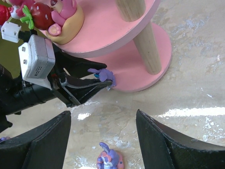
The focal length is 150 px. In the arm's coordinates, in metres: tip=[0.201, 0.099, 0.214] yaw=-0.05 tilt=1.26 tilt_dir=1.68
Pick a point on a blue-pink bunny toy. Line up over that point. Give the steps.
Blue-pink bunny toy: pixel (109, 163)
Going straight down, the gripper lands at: (146, 133)
Offset right in the image ≈ -0.066 m
Offset up in the image ≈ -0.057 m
Image right, in the arm's axes = (cos(yaw), sin(yaw)) = (cos(-0.05), sin(-0.05)) = (0.999, -0.050)
Image up, in the arm's axes = (-sin(yaw), cos(yaw)) = (0.050, 0.999)
Move = offset right × image right + offset up × image up = -0.066 × (0.999, -0.050) + (-0.057) × (0.050, 0.999) = (-0.069, -0.054) m
Goal = tip + move = (0.201, 0.099) + (-0.069, -0.054) = (0.132, 0.045) m
Distance to move = √((-0.069)² + (-0.054)²) = 0.088 m
Already lined up (within 0.02 m)? 0.088 ≥ 0.02, so no
